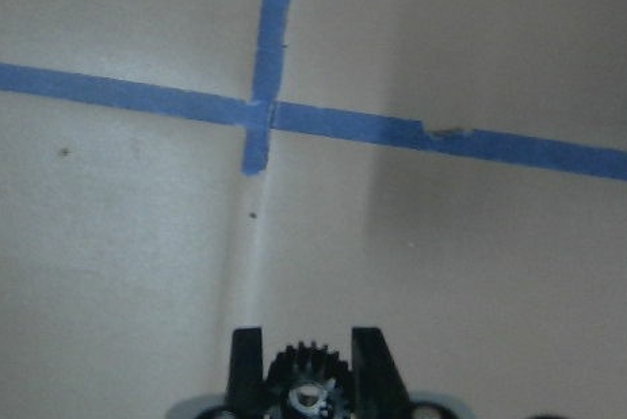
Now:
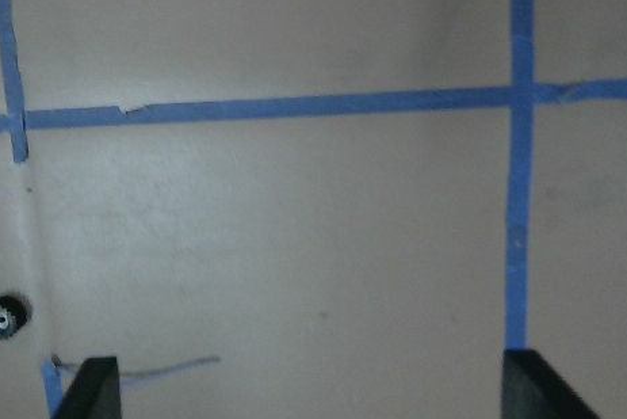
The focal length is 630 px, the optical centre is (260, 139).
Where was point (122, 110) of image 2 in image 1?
[425, 129]
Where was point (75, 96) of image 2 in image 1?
[359, 96]
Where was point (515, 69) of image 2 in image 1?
out of view
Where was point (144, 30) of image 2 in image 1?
[493, 22]
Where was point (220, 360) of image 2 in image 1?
out of view
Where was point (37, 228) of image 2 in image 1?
[248, 267]
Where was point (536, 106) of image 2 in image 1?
out of view
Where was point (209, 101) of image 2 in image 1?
[559, 141]
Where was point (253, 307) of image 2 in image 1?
out of view
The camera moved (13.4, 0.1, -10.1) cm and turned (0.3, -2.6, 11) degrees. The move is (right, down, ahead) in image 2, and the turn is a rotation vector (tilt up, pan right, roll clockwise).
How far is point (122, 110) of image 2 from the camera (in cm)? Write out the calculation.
Match in image 1: (425, 129)
Lens distortion: small
Without the rotation = (425, 129) rotated by (-0.3, 2.6, -11) degrees = (451, 98)
Parallax in x = 451 − 122 = 329 px
Pixels from centre = 451 − 260 = 191 px
Depth = (focal length × move right − pixels from centre × move ahead) / parallax = (630 × 13.4 − 191 × (-10.1)) / 329 = (8442 − (-1929.1)) / 329 = 10371.1 / 329 = 31.5 cm
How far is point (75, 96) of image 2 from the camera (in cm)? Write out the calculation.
Match in image 1: (359, 96)
Lens distortion: small
Without the rotation = (359, 96) rotated by (-0.3, 2.6, -11) degrees = (378, 78)
Parallax in x = 378 − 75 = 303 px
Pixels from centre = 378 − 260 = 118 px
Depth = (focal length × move right − pixels from centre × move ahead) / parallax = (630 × 13.4 − 118 × (-10.1)) / 303 = (8442 − (-1191.8)) / 303 = 9633.8 / 303 = 31.8 cm
